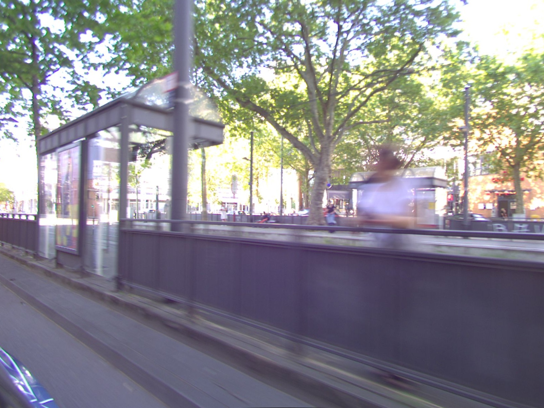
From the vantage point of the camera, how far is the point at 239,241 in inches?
564

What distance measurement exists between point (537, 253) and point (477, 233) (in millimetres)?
9656

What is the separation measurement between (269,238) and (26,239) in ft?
30.0

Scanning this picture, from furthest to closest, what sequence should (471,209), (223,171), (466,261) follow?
(471,209), (223,171), (466,261)

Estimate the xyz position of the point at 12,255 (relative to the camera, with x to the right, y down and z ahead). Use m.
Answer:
(-6.17, 1.20, 8.39)

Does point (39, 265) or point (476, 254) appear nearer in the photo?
point (39, 265)

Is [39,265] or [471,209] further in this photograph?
[471,209]

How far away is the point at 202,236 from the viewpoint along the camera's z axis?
59.0 feet

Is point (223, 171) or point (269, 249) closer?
point (269, 249)

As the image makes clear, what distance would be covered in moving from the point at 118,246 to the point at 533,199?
5102 centimetres

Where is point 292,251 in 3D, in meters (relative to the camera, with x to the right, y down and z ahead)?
(0.67, 1.50, 11.14)

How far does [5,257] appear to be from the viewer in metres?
8.96

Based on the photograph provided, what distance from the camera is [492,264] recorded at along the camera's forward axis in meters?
8.09

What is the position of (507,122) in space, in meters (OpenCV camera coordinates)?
(15.63, -5.26, 21.78)

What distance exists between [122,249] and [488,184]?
2005 inches

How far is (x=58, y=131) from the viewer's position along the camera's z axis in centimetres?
664

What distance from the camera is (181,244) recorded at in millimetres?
13007

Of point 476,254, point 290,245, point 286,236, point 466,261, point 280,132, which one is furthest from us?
point 280,132

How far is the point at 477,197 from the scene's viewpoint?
159 feet

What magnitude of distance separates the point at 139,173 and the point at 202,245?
21141 millimetres

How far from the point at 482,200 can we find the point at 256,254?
159ft

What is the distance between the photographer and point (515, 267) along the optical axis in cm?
805

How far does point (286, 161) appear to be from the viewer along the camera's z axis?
3978 centimetres
